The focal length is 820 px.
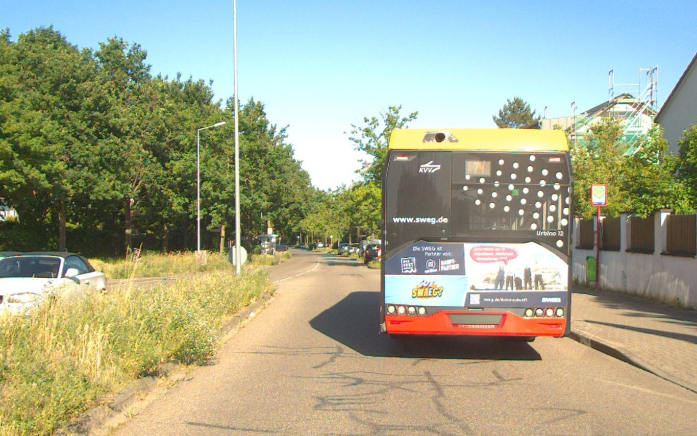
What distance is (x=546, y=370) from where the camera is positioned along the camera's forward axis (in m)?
10.4

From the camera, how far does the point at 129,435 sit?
22.0 ft

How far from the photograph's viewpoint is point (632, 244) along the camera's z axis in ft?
73.0

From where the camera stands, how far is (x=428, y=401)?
8.24 m

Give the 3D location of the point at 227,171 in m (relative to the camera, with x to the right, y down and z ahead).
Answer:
(-8.11, -2.93, 55.63)

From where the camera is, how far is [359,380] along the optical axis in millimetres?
9388

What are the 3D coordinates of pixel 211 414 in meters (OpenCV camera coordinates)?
(-1.23, 1.69, 7.43)

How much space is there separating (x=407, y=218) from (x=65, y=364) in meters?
4.91

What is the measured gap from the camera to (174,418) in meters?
7.25

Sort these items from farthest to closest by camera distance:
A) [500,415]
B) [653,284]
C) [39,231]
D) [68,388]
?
[39,231], [653,284], [500,415], [68,388]

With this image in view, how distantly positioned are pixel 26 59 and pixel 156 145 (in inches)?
493

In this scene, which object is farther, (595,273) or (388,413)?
(595,273)

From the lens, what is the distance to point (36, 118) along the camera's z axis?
40047 mm

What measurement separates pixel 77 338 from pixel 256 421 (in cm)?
241

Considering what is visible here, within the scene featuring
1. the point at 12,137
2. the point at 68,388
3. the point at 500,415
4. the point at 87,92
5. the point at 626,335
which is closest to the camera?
the point at 68,388

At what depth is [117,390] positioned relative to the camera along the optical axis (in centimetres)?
765

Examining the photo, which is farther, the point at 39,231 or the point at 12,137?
the point at 39,231

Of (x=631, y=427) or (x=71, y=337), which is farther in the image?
(x=71, y=337)

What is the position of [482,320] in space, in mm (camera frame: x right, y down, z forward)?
(1746, 1277, 10643)

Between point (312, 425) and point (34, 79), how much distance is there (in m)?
47.1

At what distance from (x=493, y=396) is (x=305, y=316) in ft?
31.6

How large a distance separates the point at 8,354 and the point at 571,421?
5.15 meters

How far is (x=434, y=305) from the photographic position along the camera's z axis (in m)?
10.6
